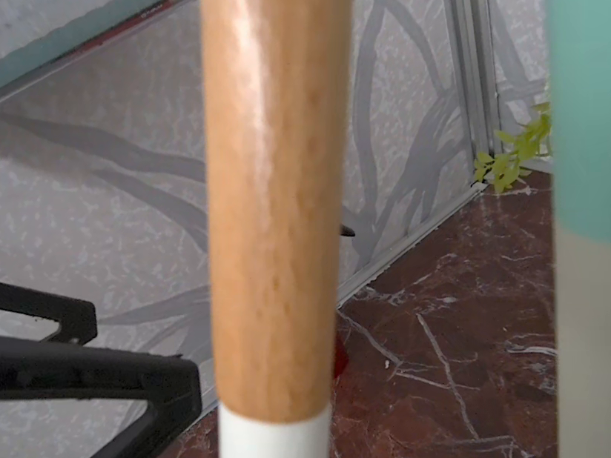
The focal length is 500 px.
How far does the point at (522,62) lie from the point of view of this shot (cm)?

The estimated depth of the point at (522,62) from the camera is 60.2 centimetres.

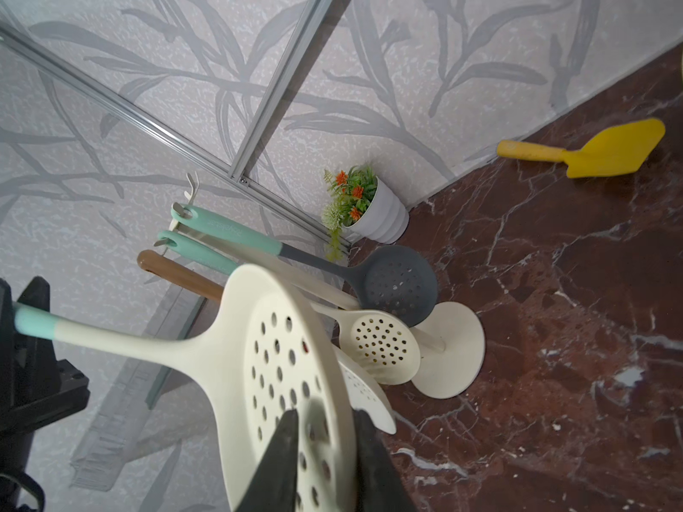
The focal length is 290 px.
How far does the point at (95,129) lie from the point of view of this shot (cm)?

The estimated depth of the point at (95,129) from the camera is 63.6 centimetres.

